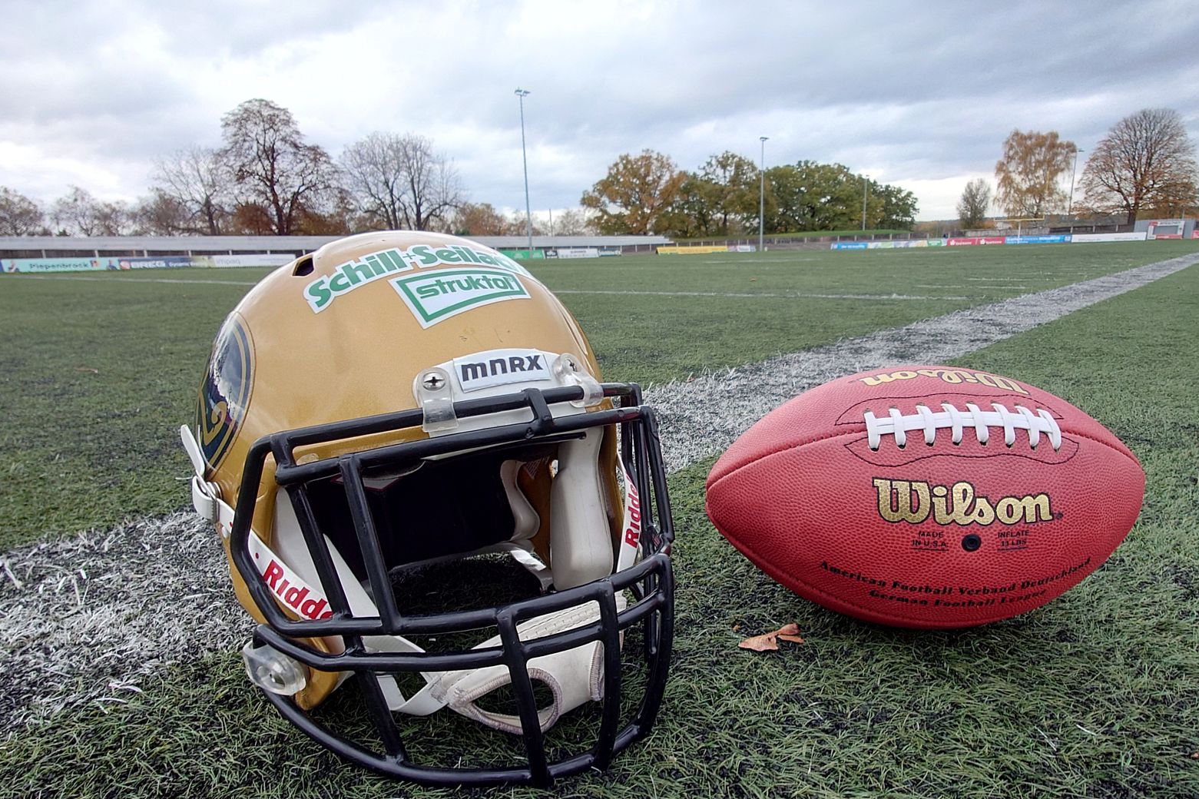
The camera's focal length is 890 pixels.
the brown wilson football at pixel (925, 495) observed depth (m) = 0.546
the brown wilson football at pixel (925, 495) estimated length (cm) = 27.5
